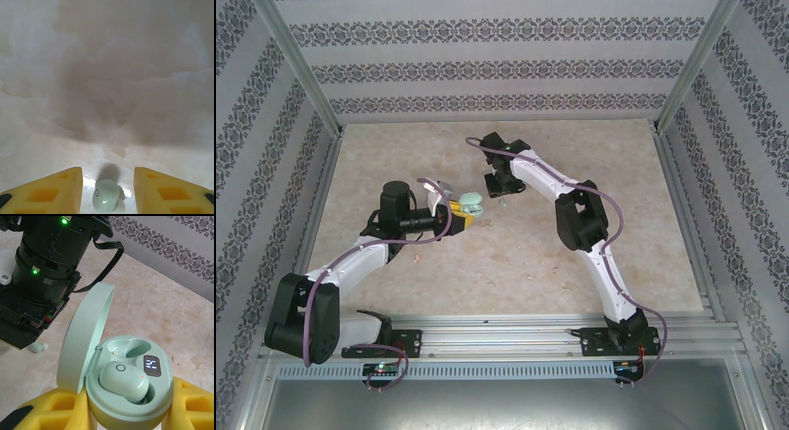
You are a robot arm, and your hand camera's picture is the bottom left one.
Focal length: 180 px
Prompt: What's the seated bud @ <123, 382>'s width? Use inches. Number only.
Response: 0.6

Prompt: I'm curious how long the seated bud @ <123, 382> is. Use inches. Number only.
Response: 0.8

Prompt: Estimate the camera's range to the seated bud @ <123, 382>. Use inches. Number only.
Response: 2.8

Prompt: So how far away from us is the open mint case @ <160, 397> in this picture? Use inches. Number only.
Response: 2.8

